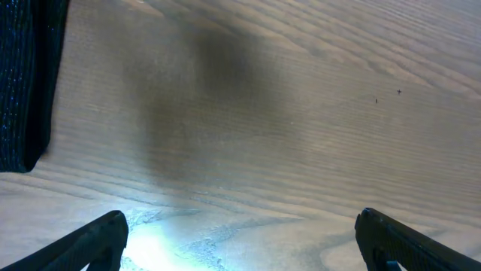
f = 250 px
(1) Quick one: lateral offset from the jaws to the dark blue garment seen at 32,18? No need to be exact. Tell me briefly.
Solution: 165mm to the left.
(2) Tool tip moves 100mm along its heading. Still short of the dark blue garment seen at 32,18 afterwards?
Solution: yes
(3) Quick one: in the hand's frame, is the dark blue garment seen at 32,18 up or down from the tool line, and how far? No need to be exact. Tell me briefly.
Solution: Move the gripper 71mm up.
